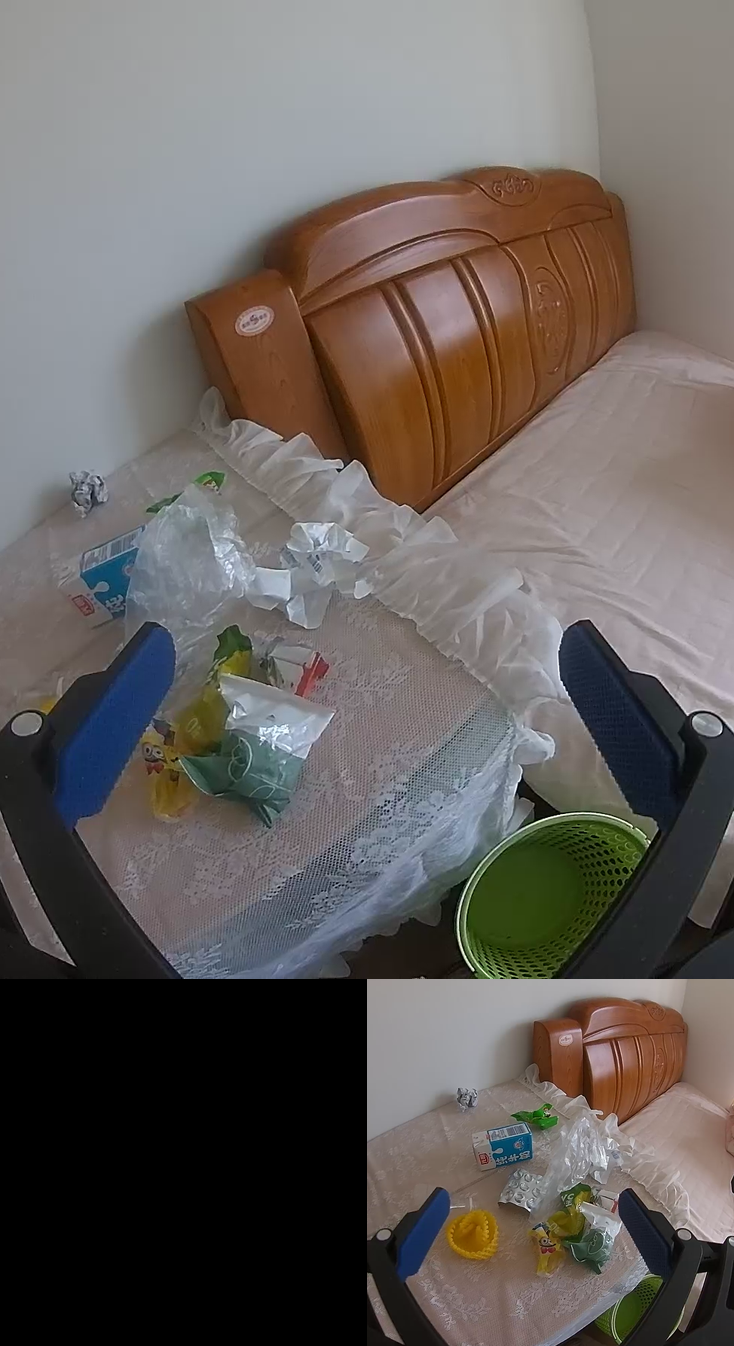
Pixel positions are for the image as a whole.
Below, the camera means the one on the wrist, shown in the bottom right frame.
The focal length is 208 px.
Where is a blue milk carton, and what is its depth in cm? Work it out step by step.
Position in the image: (503, 1146)
Edge pixels: (474, 1153), (532, 1140)
Size in the image = sqrt((532 - 474)**2 + (1153 - 1140)**2) = 59 px
Physical size ~ 10.9 cm
Distance = focal length * physical size / size in the image = 208 * 10.9 / 59 = 38.4 cm
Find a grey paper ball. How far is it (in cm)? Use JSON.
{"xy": [466, 1099], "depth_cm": 52.4}
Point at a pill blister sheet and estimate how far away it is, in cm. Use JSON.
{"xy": [521, 1188], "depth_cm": 33.2}
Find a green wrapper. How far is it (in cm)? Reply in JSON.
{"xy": [535, 1116], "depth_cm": 45.3}
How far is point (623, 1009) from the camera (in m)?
0.650
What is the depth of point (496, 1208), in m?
0.339
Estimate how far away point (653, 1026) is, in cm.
82.5
